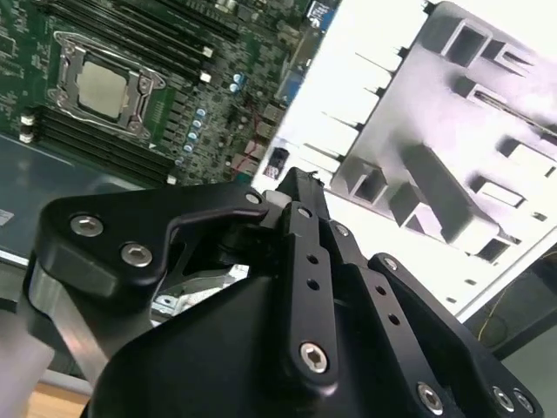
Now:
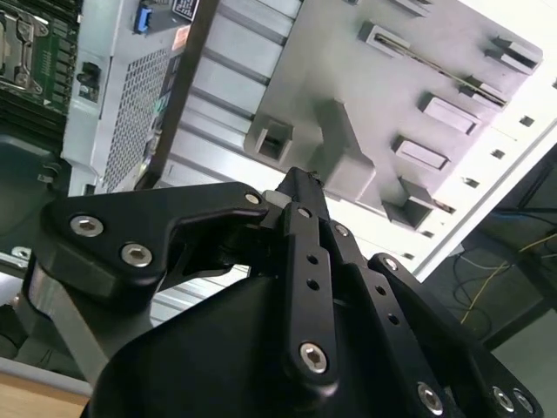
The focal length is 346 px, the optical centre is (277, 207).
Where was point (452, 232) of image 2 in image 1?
[516, 262]
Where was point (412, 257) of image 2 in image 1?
[475, 283]
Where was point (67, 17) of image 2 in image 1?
[185, 72]
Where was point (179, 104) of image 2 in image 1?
hidden
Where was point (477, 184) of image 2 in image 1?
[545, 217]
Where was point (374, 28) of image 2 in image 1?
[476, 86]
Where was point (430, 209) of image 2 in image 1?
[507, 245]
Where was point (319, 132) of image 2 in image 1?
[407, 174]
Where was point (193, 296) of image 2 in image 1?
hidden
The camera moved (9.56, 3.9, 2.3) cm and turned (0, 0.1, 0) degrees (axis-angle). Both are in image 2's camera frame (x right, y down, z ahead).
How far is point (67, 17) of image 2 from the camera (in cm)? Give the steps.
Same point in image 1: (185, 72)
Lens distortion: small
Corrected for the turn = (185, 72) rotated by (0, -0.1, 0) degrees = (184, 72)
Disparity in x = 184 − 67 = 117 px
Pixels from centre = 184 − 277 = -93 px
Depth = (focal length × move right − pixels from centre × move ahead) / disparity = (346 × 9.56 − (-93) × 2.3) / 117 = (3307.76 − (-213.9)) / 117 = 3521.66 / 117 = 30.1 cm
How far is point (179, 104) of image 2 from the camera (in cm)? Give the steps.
Same point in image 1: hidden, so can't triangulate
Estimated depth ≈ 33.0 cm
